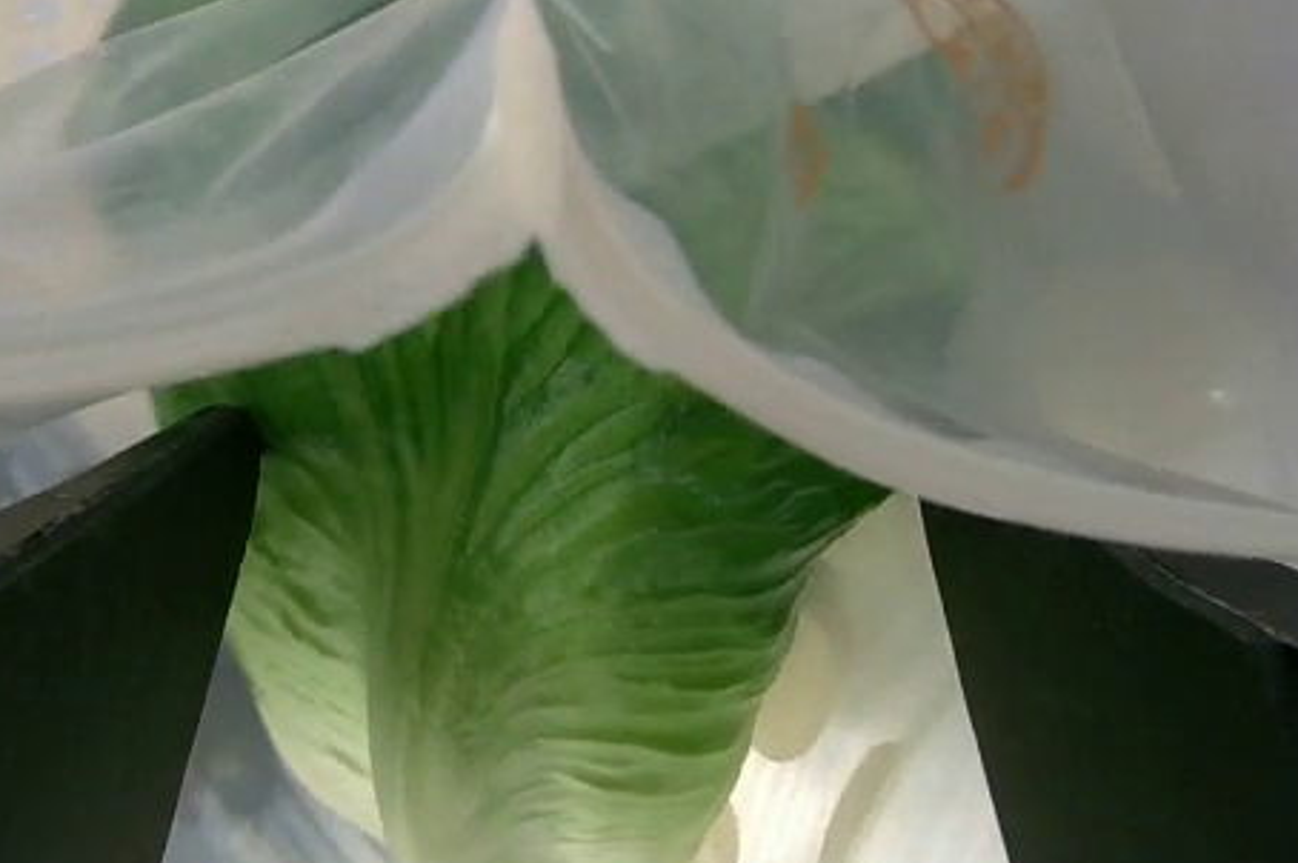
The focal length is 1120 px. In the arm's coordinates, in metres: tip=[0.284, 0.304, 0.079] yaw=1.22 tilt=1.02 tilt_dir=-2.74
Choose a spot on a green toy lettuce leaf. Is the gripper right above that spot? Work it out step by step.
Green toy lettuce leaf: pixel (498, 724)
Spot straight below the gripper: (583, 427)
Error right in the picture ≈ 0.013 m (measured parallel to the ground, though from here the point appears left of the landing spot)
Error up in the picture ≈ -0.026 m
Picture right, in the arm's axes = (cos(yaw), sin(yaw)) = (cos(1.22), sin(1.22)) = (0.344, 0.939)
Picture up, in the arm's axes = (-sin(yaw), cos(yaw)) = (-0.939, 0.344)
Move = error right × picture right + error up × picture up = 0.013 × (0.344, 0.939) + (-0.026) × (-0.939, 0.344) = (0.029, 0.003) m
Target = tip + move = (0.284, 0.304) + (0.029, 0.003) = (0.313, 0.307) m
Distance to move = √(0.029² + 0.003²) = 0.029 m
Lined up (within 0.02 m)? 0.029 ≥ 0.02, so no
